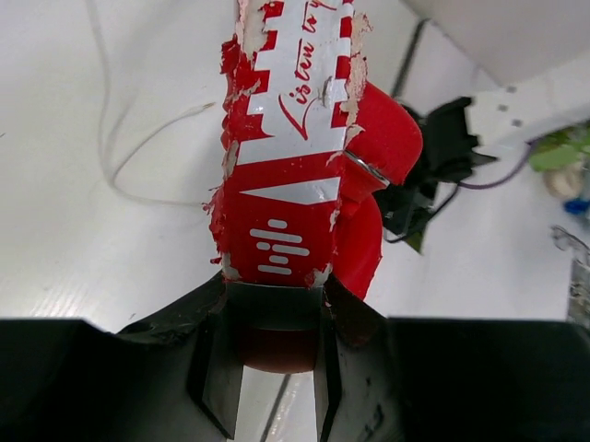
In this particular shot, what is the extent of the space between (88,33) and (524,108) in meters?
0.448

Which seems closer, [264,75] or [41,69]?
[264,75]

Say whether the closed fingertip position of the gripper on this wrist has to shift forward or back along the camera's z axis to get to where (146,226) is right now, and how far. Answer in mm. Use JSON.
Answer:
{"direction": "forward", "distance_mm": 215}

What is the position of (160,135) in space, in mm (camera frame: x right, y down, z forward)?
(-144, -95, 386)

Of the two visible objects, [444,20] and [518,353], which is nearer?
[518,353]

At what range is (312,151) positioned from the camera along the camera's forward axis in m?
0.092

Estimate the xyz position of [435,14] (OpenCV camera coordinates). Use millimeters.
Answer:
(242, -363, 618)

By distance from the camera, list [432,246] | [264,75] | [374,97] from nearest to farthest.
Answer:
[264,75]
[374,97]
[432,246]

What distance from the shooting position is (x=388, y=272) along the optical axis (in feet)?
1.617

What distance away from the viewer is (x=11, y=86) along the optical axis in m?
0.330

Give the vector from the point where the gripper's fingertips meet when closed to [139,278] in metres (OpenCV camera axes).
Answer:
(-0.146, 0.037, 0.204)

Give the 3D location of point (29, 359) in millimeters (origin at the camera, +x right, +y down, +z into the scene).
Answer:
(-24, 12, 32)

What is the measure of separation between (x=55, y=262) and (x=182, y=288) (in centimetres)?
11.6

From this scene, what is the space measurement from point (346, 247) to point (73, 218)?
0.295 m

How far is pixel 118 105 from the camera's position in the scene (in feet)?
1.217

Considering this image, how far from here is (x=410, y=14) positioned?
62.0cm

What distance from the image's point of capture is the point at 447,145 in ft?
1.382

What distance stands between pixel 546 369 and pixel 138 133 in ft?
1.329

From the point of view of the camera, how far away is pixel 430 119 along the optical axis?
44.1 centimetres

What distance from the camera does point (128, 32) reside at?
0.388 m

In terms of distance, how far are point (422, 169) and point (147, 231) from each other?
0.345 m

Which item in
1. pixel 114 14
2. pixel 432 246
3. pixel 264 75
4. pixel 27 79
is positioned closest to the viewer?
pixel 264 75

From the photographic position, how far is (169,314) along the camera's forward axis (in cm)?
8.7

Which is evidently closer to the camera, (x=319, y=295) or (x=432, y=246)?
(x=319, y=295)

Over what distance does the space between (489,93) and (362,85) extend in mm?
350

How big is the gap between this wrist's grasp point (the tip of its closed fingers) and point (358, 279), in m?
0.034

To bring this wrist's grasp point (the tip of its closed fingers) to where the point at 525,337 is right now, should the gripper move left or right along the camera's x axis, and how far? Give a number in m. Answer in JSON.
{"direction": "right", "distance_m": 0.028}
